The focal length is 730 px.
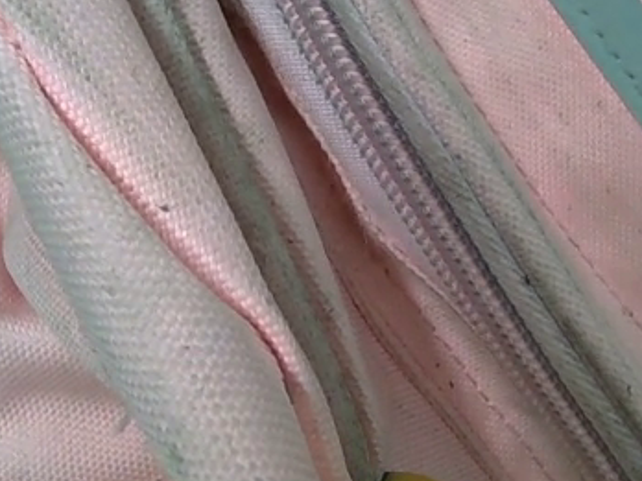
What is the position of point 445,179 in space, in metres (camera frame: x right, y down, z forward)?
(0.019, -0.009, 0.113)

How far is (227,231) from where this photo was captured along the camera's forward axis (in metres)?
0.080

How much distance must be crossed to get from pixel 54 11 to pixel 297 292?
1.73 inches

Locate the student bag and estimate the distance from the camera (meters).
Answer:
(224, 371), 0.074 meters

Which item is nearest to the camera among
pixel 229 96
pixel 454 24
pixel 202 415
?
pixel 202 415

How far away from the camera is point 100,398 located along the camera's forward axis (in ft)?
0.317

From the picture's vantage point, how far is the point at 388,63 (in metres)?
0.109

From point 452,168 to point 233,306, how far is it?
0.048 m

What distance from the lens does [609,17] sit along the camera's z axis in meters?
0.124

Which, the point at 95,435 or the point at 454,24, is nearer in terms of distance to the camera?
the point at 95,435

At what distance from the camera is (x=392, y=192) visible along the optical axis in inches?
4.47

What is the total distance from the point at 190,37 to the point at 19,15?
0.023 meters

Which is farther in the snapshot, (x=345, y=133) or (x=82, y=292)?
(x=345, y=133)

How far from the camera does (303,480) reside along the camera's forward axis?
75 mm

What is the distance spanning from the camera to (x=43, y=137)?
0.246ft

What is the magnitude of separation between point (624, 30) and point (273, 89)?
6.2 cm

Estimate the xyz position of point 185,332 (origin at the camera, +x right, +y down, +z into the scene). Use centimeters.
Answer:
(-1.4, 0.9, 7.4)

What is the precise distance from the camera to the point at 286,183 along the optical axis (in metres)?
0.099
